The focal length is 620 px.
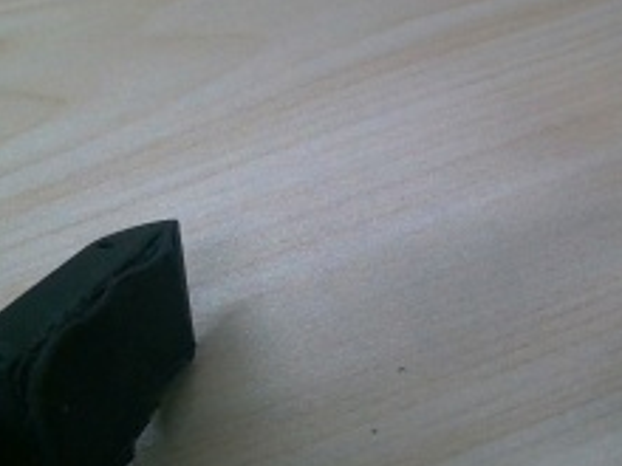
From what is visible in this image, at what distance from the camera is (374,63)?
12.4cm

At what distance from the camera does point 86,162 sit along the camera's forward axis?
0.124 m

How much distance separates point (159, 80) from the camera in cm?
13.1

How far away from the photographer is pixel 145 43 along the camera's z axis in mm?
136

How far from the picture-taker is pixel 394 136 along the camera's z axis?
0.379 ft

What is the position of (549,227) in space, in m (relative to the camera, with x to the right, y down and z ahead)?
(0.042, -0.001, 0.102)

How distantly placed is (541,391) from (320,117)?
65 mm

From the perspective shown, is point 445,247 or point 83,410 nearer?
point 83,410

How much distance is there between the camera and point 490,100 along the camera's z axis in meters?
0.116

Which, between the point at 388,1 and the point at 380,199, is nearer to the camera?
the point at 380,199

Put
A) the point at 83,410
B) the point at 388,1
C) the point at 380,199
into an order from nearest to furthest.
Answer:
the point at 83,410 → the point at 380,199 → the point at 388,1

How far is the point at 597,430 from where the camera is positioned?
8.7 centimetres

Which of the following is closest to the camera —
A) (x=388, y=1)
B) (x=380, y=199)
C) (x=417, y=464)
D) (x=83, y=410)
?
(x=83, y=410)

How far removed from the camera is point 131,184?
0.395ft

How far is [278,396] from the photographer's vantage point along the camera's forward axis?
0.098 m

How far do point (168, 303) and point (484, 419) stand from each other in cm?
4.9

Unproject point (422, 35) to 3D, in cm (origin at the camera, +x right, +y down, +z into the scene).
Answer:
(2.3, -4.1, 12.6)

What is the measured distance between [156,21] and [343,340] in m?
0.083

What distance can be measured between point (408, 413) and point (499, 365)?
16mm

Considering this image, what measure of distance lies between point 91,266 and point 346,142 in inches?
2.16

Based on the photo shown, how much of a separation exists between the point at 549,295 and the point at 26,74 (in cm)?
11.3

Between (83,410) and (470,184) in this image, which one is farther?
(470,184)

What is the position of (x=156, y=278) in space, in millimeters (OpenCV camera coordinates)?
(-19, 6, 82)
